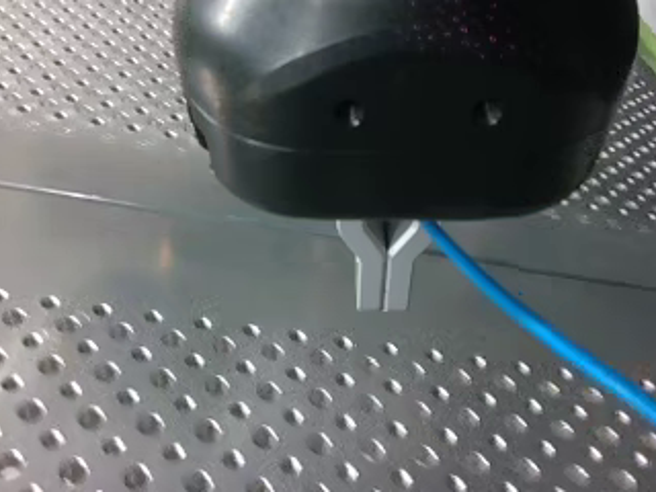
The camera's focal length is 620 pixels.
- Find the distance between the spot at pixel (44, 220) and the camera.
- about 28.8 cm
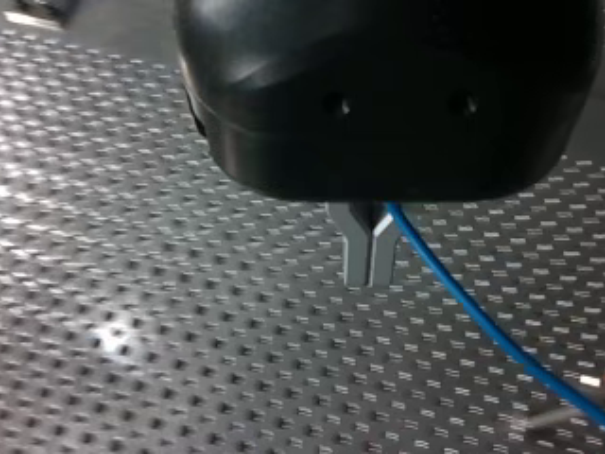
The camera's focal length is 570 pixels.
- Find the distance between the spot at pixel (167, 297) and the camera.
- about 41.5 cm
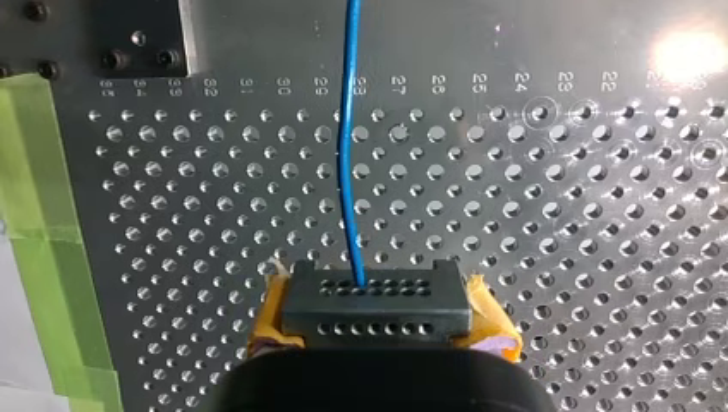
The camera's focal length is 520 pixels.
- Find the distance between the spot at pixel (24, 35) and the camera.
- about 28.0 cm
